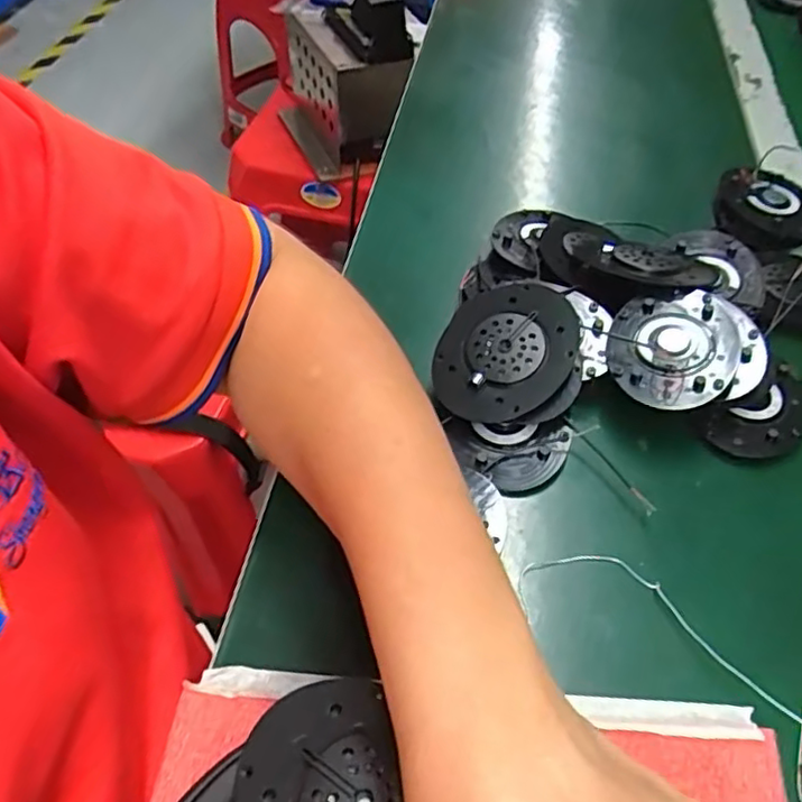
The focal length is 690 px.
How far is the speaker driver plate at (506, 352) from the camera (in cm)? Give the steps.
Endpoints: (433, 353), (579, 353)
Actual size ~ 7.8 cm
Apparent size = 579 - 433 = 146 px
Distance from the camera = focal length * actual size / apparent size = 690 * 7.8 / 146 = 36.9 cm
